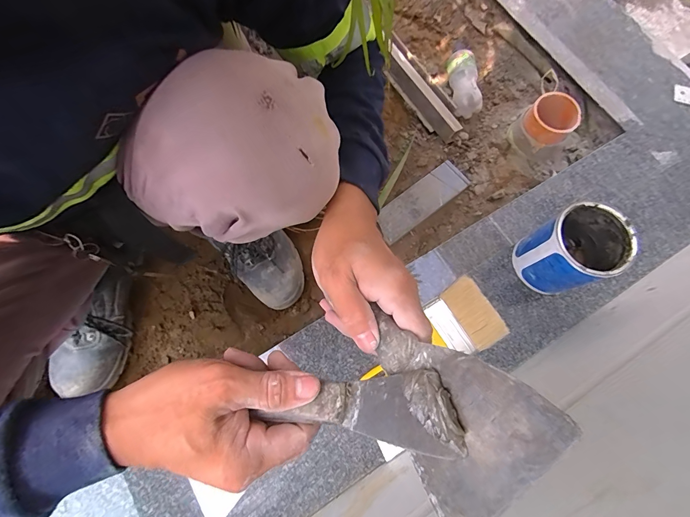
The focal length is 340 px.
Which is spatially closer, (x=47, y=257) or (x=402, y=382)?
(x=402, y=382)

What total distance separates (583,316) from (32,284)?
0.701 metres

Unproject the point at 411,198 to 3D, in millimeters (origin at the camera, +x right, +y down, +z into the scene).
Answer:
(136, -123, 704)

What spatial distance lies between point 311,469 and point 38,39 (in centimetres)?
50.2

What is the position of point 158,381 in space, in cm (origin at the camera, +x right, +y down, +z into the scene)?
(-10.9, 7.2, 19.9)

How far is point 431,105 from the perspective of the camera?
71.5 cm

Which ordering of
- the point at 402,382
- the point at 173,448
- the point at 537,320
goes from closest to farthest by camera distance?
the point at 173,448 → the point at 402,382 → the point at 537,320

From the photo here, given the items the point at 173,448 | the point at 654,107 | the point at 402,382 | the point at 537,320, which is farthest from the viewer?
the point at 654,107

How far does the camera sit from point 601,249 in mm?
492

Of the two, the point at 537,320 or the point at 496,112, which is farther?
the point at 496,112

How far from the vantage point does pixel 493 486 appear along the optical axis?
0.180 metres

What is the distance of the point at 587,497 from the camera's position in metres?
0.208

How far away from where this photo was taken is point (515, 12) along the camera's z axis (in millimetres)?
719

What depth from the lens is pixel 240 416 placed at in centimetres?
20.6

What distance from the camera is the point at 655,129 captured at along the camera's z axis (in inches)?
24.46

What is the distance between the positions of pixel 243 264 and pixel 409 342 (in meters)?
0.429

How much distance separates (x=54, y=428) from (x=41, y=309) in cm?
21.6

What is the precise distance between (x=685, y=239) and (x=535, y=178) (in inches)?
9.88

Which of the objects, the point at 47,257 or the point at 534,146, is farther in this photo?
the point at 534,146

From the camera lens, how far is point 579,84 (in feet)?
2.187

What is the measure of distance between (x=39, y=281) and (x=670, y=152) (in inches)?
37.17

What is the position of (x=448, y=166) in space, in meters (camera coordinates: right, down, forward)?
(0.209, -0.188, 0.692)

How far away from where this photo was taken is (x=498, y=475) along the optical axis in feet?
0.589
